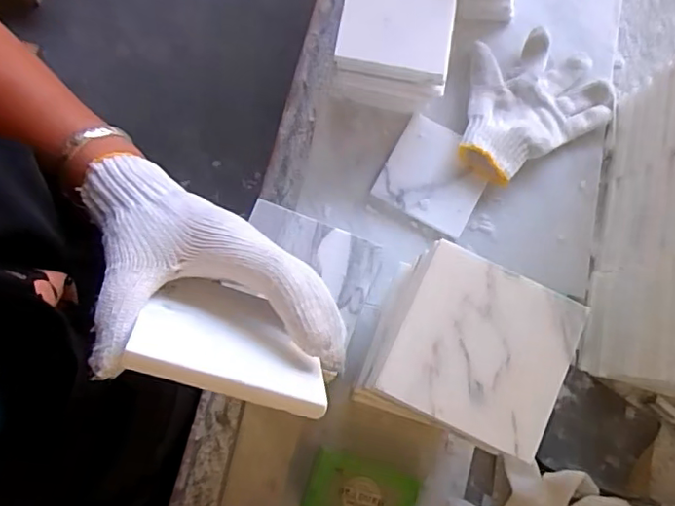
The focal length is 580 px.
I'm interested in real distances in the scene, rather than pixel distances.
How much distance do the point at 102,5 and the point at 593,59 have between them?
1359mm

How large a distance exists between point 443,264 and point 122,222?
0.620 feet

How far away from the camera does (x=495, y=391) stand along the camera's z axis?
346 millimetres

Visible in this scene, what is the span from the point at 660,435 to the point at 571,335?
32.7 cm

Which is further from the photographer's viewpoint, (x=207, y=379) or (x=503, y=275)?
(x=503, y=275)

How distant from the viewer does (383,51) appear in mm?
525

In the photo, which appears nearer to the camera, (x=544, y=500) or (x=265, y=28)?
(x=544, y=500)

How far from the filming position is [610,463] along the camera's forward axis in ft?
1.853

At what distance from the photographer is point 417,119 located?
608 millimetres

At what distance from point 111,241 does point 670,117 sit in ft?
1.662

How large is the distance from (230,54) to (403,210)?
1.171 m

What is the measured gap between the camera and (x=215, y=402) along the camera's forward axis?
1.850 feet

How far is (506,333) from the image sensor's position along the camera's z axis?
0.353 m

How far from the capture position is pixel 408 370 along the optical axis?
0.345 metres

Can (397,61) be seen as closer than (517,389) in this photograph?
No

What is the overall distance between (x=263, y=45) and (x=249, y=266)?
4.735 ft

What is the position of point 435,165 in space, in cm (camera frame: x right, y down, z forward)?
(10.2, -9.0, 60.2)

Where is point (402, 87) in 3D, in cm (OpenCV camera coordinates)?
(6.2, -15.9, 55.7)

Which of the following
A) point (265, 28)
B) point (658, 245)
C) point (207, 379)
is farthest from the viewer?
point (265, 28)

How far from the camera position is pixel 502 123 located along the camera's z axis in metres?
0.616

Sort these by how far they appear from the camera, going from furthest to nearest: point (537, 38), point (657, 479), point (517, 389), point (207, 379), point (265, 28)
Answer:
point (265, 28) > point (537, 38) > point (657, 479) > point (517, 389) > point (207, 379)

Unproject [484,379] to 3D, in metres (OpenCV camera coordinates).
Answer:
(0.088, 0.076, 0.347)

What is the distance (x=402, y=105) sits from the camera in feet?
2.039
